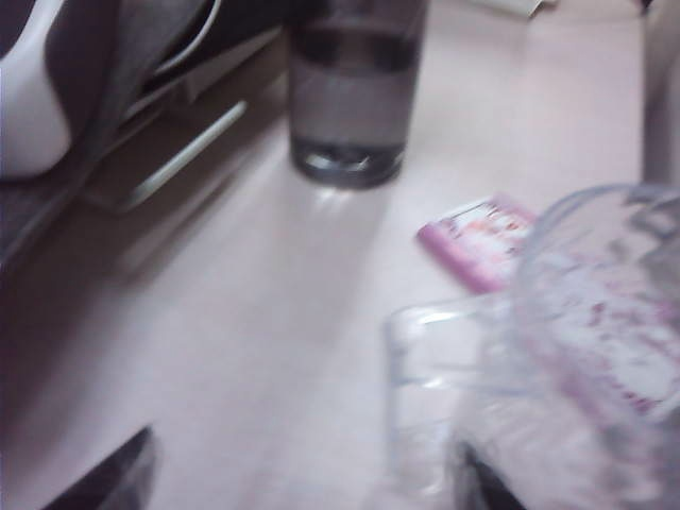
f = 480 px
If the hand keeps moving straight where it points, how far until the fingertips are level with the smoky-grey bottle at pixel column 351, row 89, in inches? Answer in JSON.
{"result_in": 7.1}
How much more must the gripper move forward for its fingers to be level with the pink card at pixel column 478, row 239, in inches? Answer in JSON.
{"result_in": 5.9}
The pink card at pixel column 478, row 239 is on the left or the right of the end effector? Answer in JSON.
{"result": "right"}
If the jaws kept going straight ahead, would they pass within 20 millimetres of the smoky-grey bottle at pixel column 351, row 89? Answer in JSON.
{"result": false}
